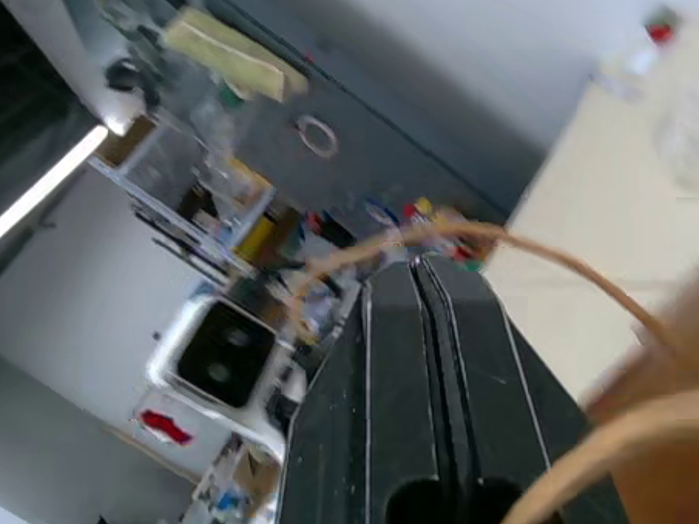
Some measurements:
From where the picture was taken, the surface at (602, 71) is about 893 mm away.
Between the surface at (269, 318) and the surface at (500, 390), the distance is 234 mm.
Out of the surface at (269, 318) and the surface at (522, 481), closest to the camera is the surface at (522, 481).
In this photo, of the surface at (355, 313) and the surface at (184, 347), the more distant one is the surface at (184, 347).
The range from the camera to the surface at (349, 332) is 73 mm.
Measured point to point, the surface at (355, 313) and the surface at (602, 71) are 951 mm apart.
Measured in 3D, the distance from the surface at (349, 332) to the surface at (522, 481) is 25 mm.
